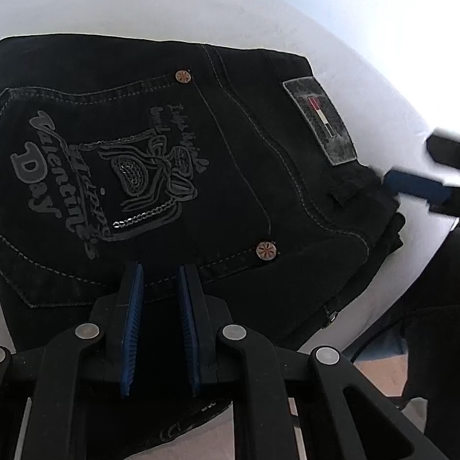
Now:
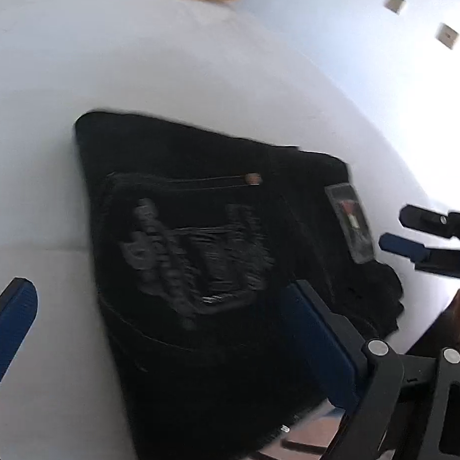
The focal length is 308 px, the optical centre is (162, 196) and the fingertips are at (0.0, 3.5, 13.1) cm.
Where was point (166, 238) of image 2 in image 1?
[65, 151]
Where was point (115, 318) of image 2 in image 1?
out of view
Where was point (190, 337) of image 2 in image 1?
[94, 269]
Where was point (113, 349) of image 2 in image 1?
out of view
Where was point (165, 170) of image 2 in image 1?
[74, 81]
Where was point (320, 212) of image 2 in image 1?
[277, 106]
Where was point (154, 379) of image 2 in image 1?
[45, 322]
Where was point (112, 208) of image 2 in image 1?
[2, 123]
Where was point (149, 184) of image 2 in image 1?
[52, 97]
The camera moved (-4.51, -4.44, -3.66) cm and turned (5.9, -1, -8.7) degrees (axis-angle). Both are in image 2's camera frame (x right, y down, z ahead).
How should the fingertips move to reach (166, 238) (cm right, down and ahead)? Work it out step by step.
Match in image 1: (65, 151)
Lens distortion: small
Without the rotation = (65, 151) rotated by (-5.9, 1, 8.7) degrees = (77, 170)
Disparity in x = 77 - 166 = -89 px
Pixels from centre = 77 - 162 = -85 px
Depth = (focal length * move right - pixels from centre * move ahead) / disparity = (308 * (-4.51) - (-85) * (-3.66)) / (-89) = (-1389.08 - 311.1) / (-89) = -1700.18 / (-89) = 19.1 cm
Right of the camera = (x - centre x) * depth / focal length = (166 - 162) * 19.1 / 308 = 0.2 cm
Down from the camera = (y - centre y) * depth / focal length = (238 - 196) * 19.1 / 308 = 2.6 cm
Offset = (right, down, depth) - fingertips = (0.2, 2.6, 19.1) - (0.0, 3.5, 13.1) = (0.2, -0.9, 6.0) cm
Would closing now pinch that exact spot? no
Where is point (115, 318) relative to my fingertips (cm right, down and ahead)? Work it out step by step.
Match in image 1: out of view, so can't triangulate
Depth by eye: about 15.1 cm
Right of the camera: about -2.5 cm
Down from the camera: about 6.4 cm
Offset = (right, down, depth) - fingertips = (-2.5, 6.4, 15.1) - (0.0, 3.5, 13.1) = (-2.5, 2.9, 2.0) cm
Would closing now pinch that exact spot? no
